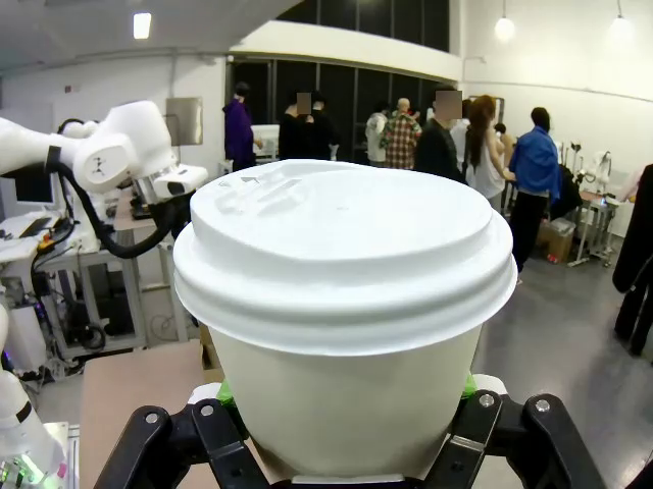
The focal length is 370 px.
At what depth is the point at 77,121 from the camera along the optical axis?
1.63 m

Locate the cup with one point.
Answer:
[341,306]

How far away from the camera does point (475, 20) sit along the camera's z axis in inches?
251.90

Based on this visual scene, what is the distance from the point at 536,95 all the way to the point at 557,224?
3.24 m

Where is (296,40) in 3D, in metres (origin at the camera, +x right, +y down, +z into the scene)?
(-0.544, -3.775, 5.828)

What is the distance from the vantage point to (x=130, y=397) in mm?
687

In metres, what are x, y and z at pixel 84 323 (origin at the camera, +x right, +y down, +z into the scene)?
(-1.433, 0.416, 1.837)

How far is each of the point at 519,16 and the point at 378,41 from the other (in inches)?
114.76

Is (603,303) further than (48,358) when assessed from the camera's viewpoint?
Yes

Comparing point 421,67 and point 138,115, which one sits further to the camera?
point 421,67

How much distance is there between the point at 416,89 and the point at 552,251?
489.3cm

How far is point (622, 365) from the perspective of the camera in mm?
1994

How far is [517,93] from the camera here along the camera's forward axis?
606.9cm

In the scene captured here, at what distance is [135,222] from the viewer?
1.89 m

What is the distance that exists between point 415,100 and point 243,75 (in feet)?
12.09

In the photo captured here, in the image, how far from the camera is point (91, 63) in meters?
4.68

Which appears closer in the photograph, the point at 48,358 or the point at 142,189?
the point at 142,189

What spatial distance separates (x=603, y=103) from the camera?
14.657 ft
